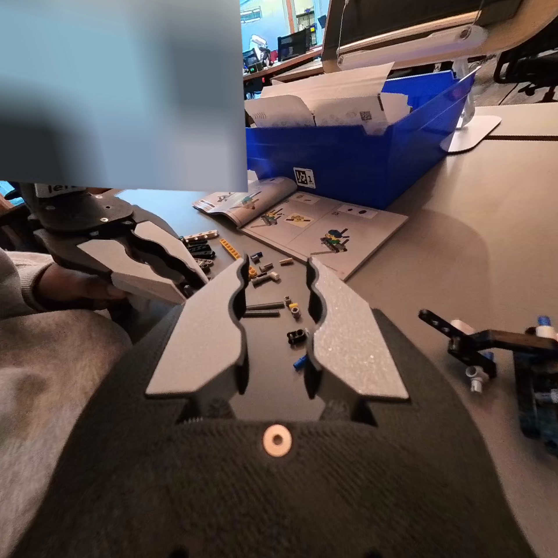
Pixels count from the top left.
How far is the black sub-assembly near 483,347 from me, looking through this camera?
0.145 m.
Which one is closer up, the point at 478,292 or the blue bin near 347,157?
The point at 478,292.
Work out how far the point at 114,224 is from the camera's viewpoint.
0.217 m.
